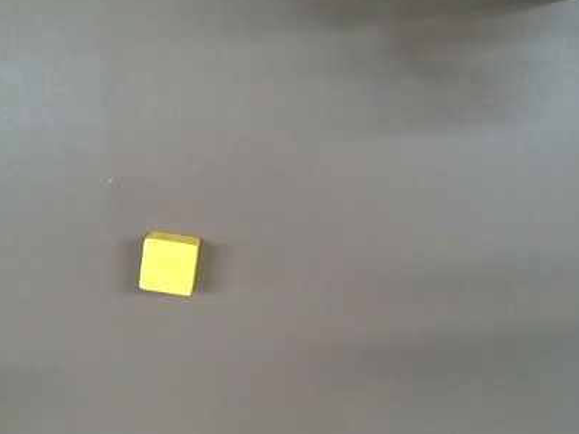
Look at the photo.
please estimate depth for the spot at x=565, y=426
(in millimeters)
Approximately 625mm.

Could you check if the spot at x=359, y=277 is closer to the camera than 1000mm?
Yes.

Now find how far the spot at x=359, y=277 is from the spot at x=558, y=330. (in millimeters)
Approximately 221mm.

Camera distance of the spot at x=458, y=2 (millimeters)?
Approximately 562mm.

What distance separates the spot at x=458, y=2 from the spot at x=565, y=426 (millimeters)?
Approximately 458mm.

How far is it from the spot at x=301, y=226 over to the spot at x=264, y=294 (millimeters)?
Approximately 80mm.

